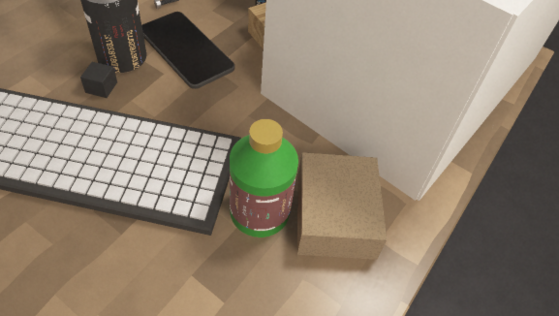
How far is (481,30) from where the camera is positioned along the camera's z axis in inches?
15.72

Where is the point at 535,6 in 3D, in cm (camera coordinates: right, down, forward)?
(21.7, -12.9, 42.0)

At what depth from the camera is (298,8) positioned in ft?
1.719

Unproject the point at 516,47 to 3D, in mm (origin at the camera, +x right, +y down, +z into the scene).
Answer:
(233, -108, 488)

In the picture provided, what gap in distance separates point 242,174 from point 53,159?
239 mm

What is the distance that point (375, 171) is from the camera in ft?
1.812

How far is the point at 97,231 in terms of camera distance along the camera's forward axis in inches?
21.12

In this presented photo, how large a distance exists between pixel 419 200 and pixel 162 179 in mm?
296

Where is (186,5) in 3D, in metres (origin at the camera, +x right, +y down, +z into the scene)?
(-0.145, -0.237, 0.772)

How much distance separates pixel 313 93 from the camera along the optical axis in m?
0.595

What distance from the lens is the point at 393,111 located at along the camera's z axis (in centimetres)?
52.3

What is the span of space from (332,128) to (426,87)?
0.159 metres

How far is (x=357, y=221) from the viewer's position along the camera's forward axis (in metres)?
0.513

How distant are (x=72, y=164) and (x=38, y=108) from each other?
101mm

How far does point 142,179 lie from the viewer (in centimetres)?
55.8

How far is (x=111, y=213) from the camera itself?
21.53 inches
